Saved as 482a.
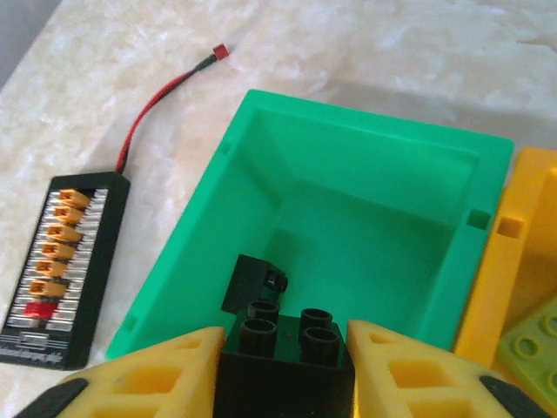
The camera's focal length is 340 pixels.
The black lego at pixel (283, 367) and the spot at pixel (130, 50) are 37 centimeters apart.
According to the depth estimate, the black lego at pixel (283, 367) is 7 centimeters from the camera.
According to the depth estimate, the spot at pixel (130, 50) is 34 centimeters from the camera.
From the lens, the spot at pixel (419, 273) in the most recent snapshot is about 19 centimeters away.
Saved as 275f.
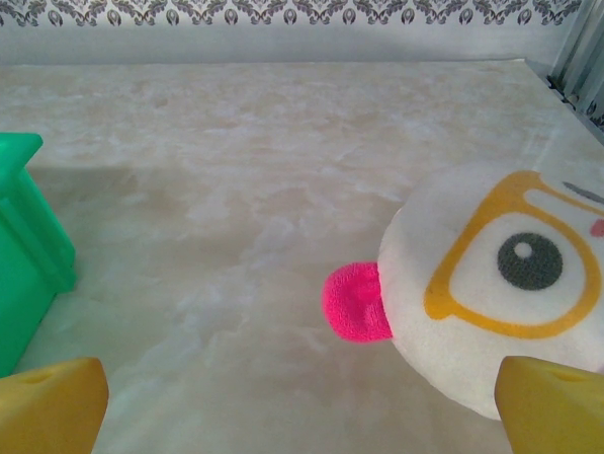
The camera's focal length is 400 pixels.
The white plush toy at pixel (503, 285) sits 13 centimeters from the camera.
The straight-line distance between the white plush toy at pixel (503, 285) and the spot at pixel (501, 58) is 39 centimeters.
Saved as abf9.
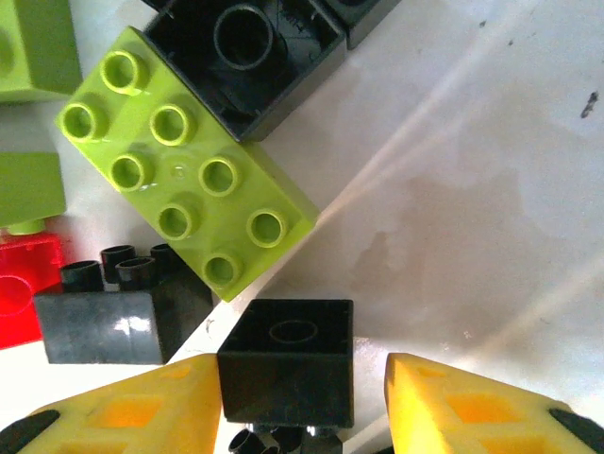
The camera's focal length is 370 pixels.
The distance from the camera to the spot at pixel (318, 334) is 9 centimeters.
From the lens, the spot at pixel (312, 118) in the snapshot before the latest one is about 34 centimeters away.
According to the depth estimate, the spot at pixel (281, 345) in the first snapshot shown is 8 centimeters from the camera.
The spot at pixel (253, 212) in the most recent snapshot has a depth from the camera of 9 centimeters.
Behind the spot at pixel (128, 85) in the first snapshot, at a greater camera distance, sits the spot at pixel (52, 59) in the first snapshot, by 5 centimeters.
